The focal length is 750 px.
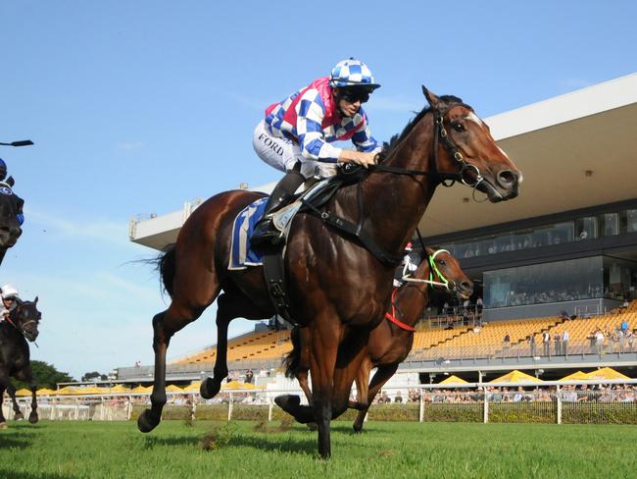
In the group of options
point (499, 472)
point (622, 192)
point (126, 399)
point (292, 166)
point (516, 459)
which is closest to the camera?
point (499, 472)

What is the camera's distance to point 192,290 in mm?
6211

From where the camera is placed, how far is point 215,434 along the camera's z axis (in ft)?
19.9

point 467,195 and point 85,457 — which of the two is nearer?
point 85,457

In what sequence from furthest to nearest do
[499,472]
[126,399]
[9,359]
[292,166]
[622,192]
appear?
[622,192]
[126,399]
[9,359]
[292,166]
[499,472]

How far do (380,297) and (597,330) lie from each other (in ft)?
85.3

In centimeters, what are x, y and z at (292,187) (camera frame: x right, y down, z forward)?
(-20, -39, 567)

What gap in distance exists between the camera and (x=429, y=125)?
5168 millimetres

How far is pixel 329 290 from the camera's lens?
5.00m

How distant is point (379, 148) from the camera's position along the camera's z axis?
5742 millimetres

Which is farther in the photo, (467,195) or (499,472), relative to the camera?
(467,195)

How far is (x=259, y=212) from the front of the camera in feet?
19.0

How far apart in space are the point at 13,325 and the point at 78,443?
5.77 meters

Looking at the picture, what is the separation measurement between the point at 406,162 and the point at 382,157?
25 centimetres

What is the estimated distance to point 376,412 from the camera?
1741 centimetres

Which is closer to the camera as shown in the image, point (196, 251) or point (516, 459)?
point (516, 459)

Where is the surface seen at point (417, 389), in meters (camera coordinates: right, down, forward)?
(2.58, 3.88, 19.56)

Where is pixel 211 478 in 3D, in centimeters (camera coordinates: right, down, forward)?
(-56, 125, 395)

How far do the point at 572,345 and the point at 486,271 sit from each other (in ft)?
41.0

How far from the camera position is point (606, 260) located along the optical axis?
34500 mm

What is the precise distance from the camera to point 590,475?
4023mm

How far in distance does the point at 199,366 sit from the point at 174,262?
34796 millimetres

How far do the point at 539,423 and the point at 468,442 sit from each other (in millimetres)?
7884
